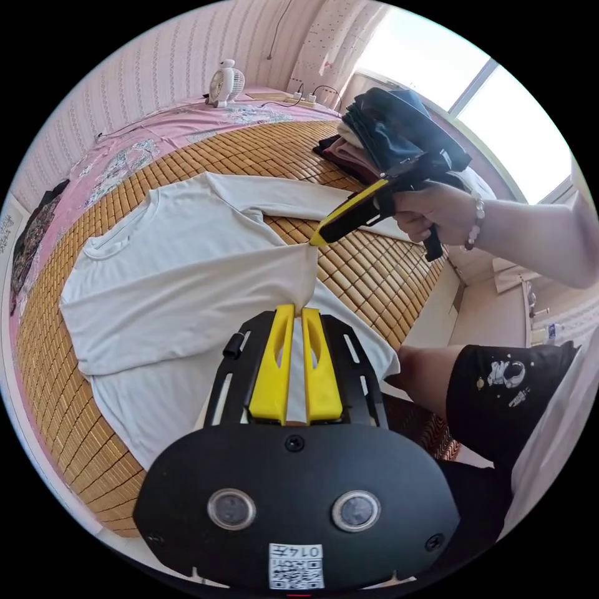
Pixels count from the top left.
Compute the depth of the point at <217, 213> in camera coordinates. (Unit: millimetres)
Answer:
286 mm
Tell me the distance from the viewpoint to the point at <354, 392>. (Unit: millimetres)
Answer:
66 mm
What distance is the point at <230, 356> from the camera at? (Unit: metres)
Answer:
0.080 m
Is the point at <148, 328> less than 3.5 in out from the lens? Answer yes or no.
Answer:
No
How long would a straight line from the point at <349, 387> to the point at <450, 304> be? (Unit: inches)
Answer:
62.4 in
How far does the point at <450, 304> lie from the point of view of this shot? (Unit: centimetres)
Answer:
111.4 cm
